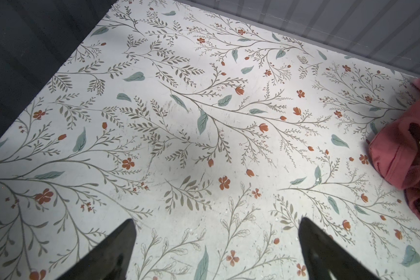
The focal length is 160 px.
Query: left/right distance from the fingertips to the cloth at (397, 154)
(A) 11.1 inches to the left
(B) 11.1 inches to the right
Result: (B) 11.1 inches to the right
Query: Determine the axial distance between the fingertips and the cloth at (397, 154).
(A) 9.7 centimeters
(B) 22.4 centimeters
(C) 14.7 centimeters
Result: (C) 14.7 centimeters
